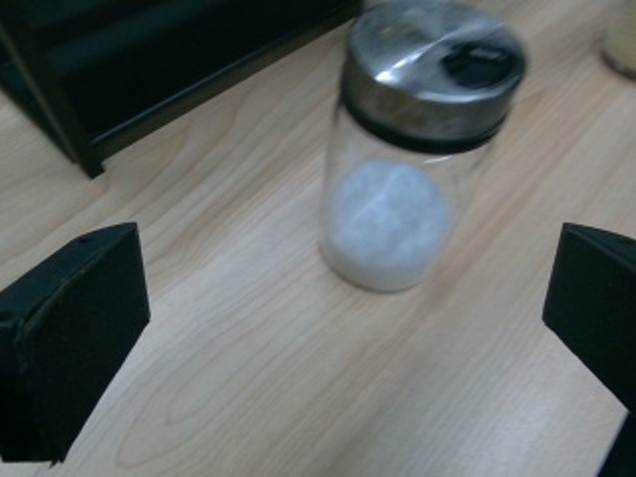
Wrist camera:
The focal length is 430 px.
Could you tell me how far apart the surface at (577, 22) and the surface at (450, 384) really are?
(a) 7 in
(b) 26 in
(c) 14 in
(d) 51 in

(c) 14 in

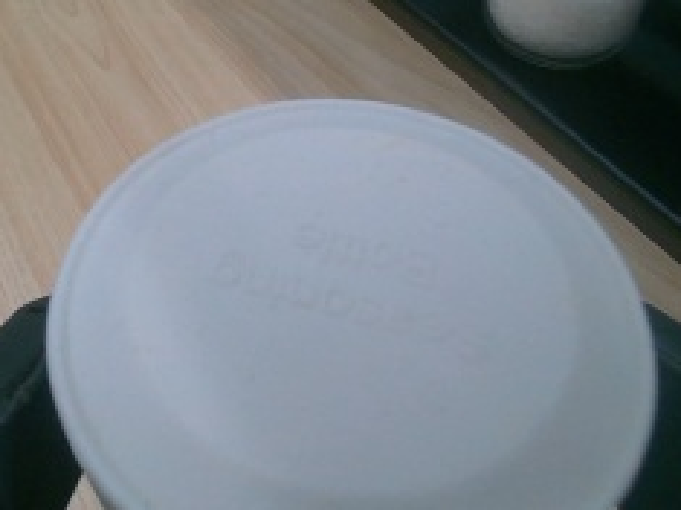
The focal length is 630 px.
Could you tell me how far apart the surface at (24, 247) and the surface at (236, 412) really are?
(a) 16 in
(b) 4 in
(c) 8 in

(c) 8 in

